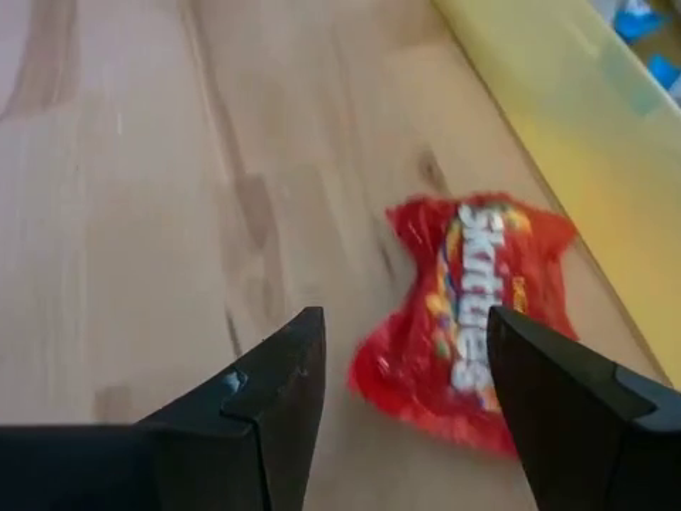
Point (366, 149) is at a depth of 18 cm.
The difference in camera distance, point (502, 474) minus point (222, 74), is -8 cm.
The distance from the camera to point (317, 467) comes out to 13 cm.
